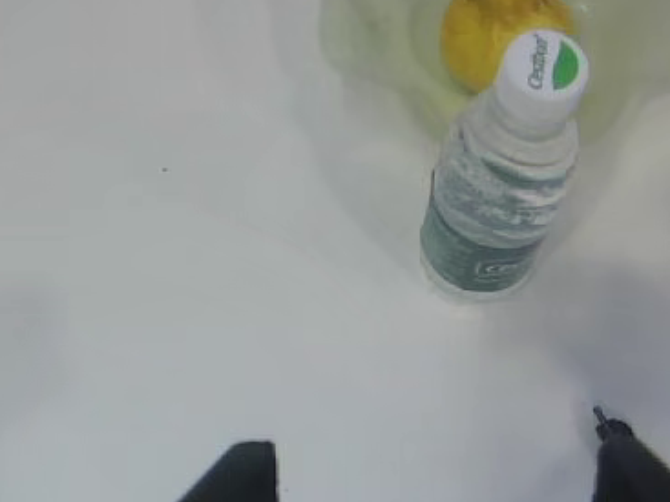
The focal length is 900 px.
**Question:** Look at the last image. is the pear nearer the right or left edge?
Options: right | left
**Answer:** right

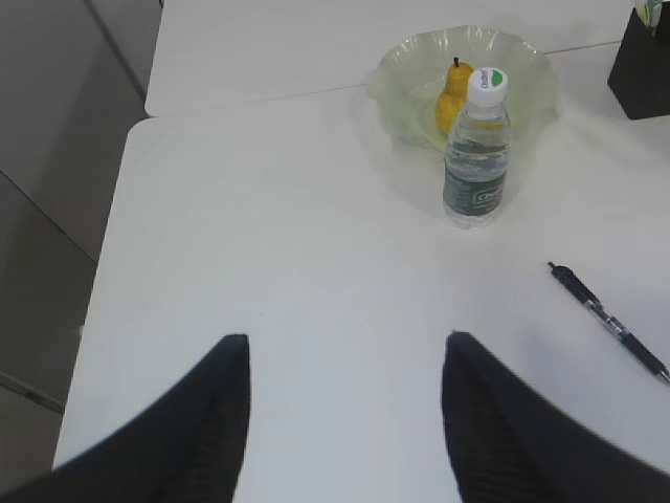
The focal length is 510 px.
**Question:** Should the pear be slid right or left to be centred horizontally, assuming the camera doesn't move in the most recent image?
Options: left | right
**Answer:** left

